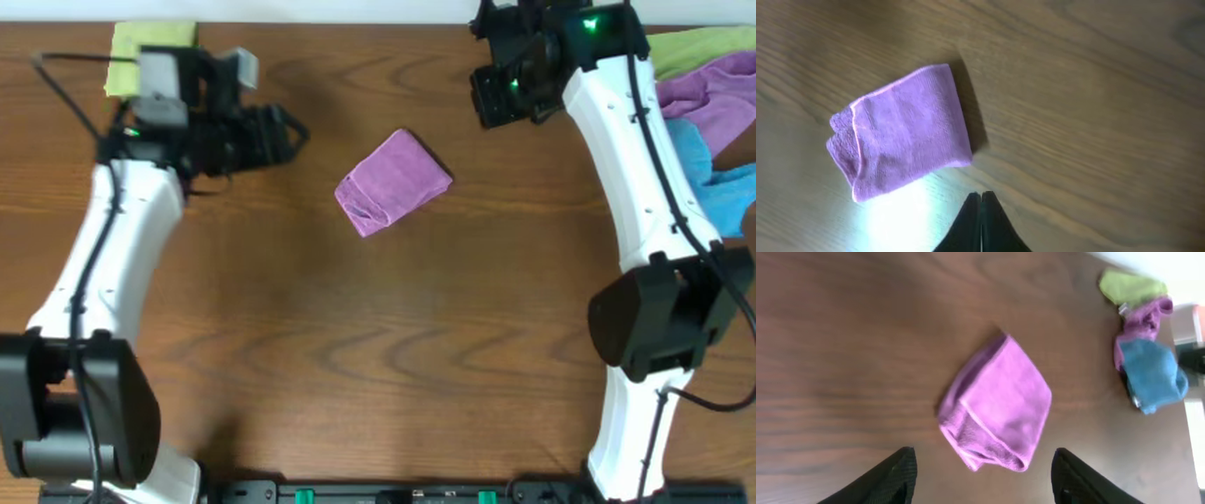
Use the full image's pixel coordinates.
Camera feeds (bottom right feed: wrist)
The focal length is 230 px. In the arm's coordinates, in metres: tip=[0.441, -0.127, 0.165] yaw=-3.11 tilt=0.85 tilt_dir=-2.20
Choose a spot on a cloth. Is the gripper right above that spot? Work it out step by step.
Cloth: pixel (997, 406)
Where the gripper would land: (883, 433)
Offset right in the picture ≈ 0.119 m
Offset up in the picture ≈ 0.032 m
Picture right, in the arm's axes = (cos(yaw), sin(yaw)) = (cos(-3.11), sin(-3.11)) = (-1.000, -0.032)
Picture up, in the arm's axes = (-sin(yaw), cos(yaw)) = (0.032, -1.000)
Move = offset right * picture right + offset up * picture up = 0.119 * (-1.000, -0.032) + 0.032 * (0.032, -1.000) = (-0.118, -0.036) m
Target = tip + move = (0.441, -0.127) + (-0.118, -0.036) = (0.323, -0.163) m
Distance to move = sqrt((-0.118)^2 + (-0.036)^2) = 0.123 m
Lined up (within 0.02 m)? 0.123 >= 0.02, so no
